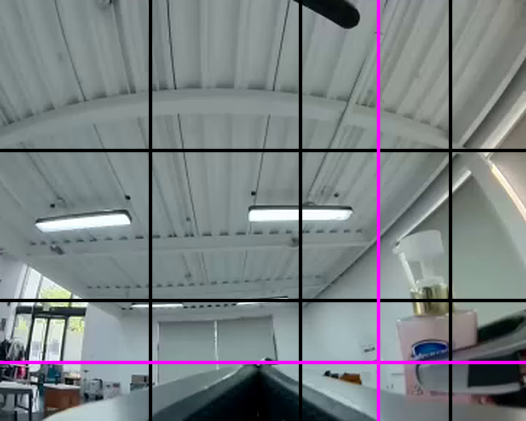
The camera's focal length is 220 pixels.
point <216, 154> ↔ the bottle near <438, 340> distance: 2.0 m.
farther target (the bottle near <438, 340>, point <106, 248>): Point <106, 248>.
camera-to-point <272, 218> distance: 2.3 m.
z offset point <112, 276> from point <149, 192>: 1.4 m.
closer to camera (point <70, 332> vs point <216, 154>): Point <216, 154>.
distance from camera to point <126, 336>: 4.3 m.
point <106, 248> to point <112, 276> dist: 1.5 m.
